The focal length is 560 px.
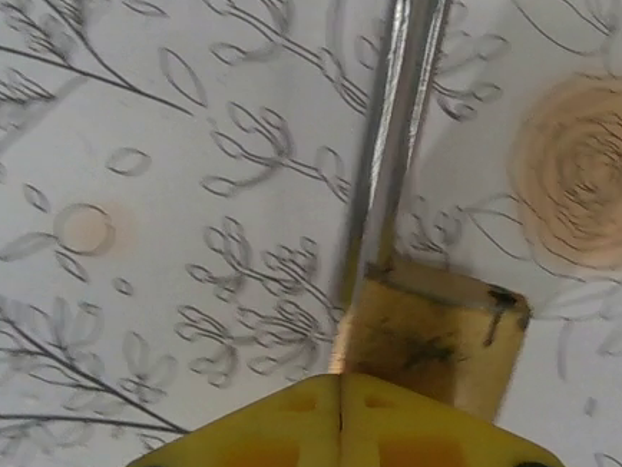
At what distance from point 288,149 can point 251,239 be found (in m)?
0.017

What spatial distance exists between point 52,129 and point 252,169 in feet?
0.112

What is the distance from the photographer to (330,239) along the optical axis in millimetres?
103

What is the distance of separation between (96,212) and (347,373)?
0.165ft

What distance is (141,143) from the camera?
9.6cm

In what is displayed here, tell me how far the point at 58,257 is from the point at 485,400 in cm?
7.6

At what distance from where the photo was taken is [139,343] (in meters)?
0.101

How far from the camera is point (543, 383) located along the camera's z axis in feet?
0.366

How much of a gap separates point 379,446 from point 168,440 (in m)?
0.048

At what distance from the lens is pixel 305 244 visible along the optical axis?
10.2 centimetres

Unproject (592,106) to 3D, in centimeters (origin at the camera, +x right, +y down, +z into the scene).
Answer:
(5.5, -2.5, 10.5)

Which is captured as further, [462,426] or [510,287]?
[510,287]

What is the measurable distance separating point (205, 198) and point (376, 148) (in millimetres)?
32

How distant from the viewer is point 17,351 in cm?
9.9

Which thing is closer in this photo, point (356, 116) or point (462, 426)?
point (462, 426)

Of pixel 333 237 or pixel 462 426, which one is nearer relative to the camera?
pixel 462 426

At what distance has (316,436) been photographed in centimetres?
7.3

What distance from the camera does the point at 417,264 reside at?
0.104 m

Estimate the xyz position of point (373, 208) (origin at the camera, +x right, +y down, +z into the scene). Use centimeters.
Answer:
(1.1, -0.5, 10.1)

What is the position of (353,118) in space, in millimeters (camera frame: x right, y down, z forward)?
(8, -21, 100)

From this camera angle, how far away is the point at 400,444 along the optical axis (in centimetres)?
7.4
